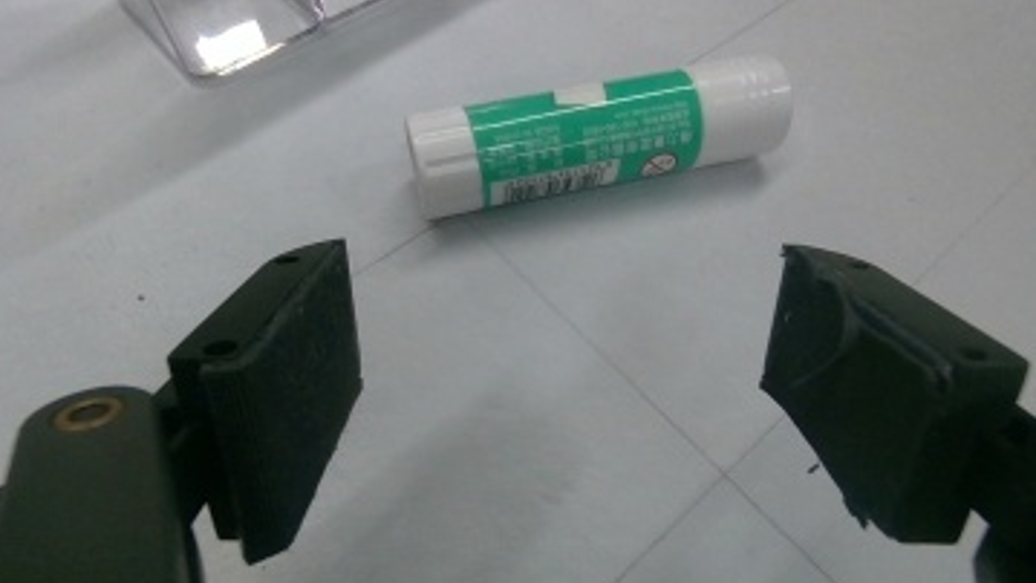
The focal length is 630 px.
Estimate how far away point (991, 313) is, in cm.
15.6
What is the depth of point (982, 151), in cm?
18.2
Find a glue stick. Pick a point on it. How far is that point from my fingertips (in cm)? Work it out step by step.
Where the fingertips would meet: pixel (550, 316), depth: about 10.8 cm
Glue stick: pixel (593, 134), depth: about 15.0 cm
Ahead = object depth - fingertip depth = 15.0 - 10.8 = 4.2 cm
Right of the fingertips: about 1.2 cm
Down from the fingertips: about -4.6 cm
Straight-line distance = sqrt(ahead^2 + right^2 + down^2) = sqrt(4.2^2 + 1.2^2 + (-4.6)^2) = 6.3 cm
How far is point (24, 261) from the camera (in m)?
0.153
